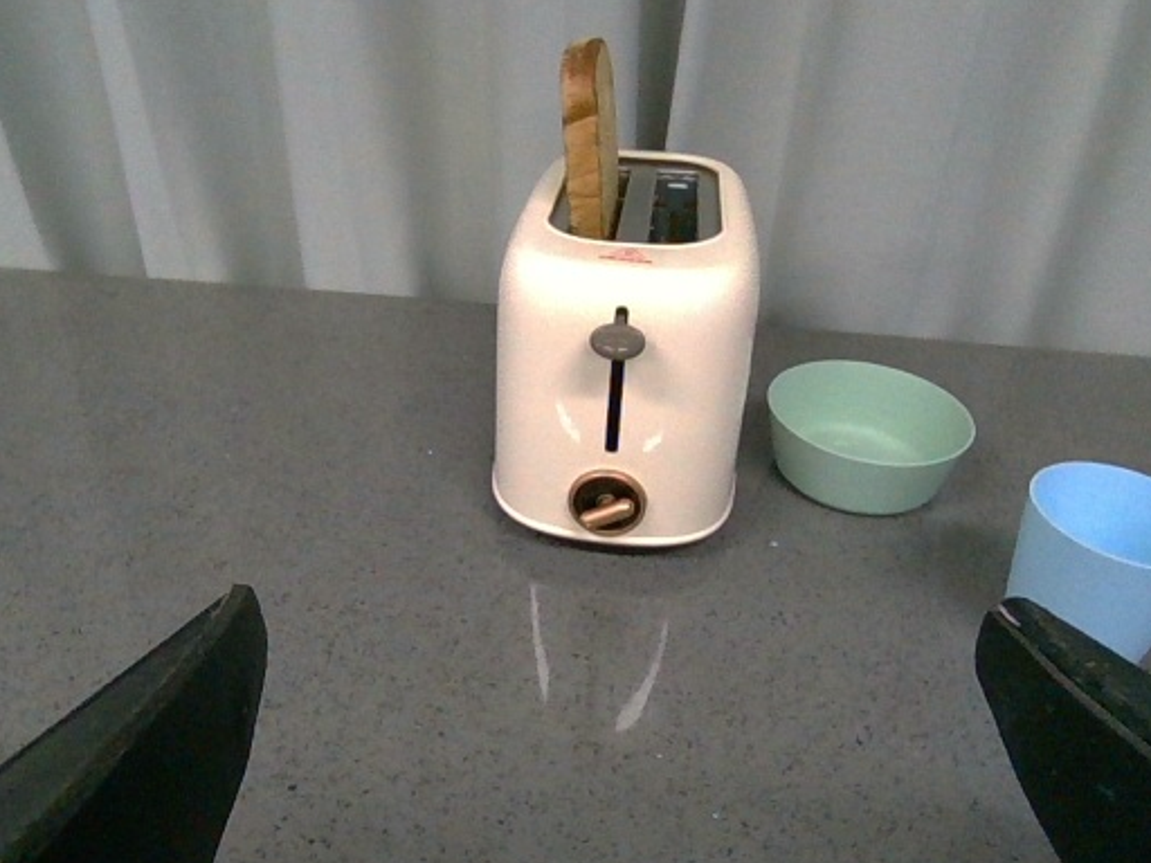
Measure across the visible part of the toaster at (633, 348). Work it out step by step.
True size ~ 12.1 cm
Opposite edges: (497, 336), (750, 359)
Size in pixels = sqrt((750 - 497)**2 + (359 - 336)**2) = 254 px
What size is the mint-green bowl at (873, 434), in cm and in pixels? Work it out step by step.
True size ~ 11.2 cm
Opposite edges: (771, 422), (960, 454)
Size in pixels = sqrt((960 - 771)**2 + (454 - 422)**2) = 192 px
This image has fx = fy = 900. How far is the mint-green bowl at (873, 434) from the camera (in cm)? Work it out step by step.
Depth = focal length * true size / size in pixels = 900 * 11.2 / 192 = 52.5 cm
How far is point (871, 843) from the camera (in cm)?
33.7
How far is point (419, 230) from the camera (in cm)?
74.5
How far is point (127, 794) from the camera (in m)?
0.073
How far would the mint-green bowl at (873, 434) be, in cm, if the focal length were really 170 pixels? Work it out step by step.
Depth = focal length * true size / size in pixels = 170 * 11.2 / 192 = 9.9 cm
